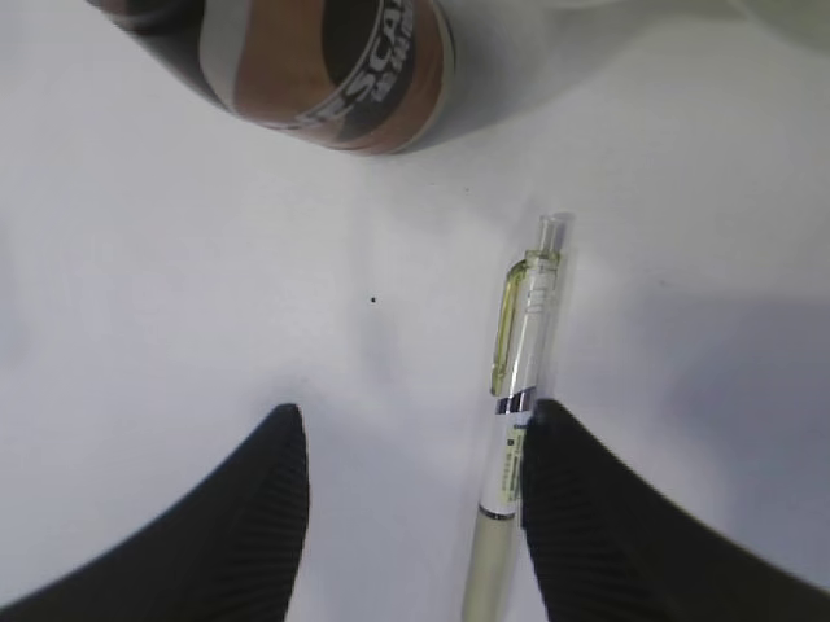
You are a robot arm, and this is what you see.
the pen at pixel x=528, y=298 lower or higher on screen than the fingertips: higher
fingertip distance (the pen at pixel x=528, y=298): 9.0 cm
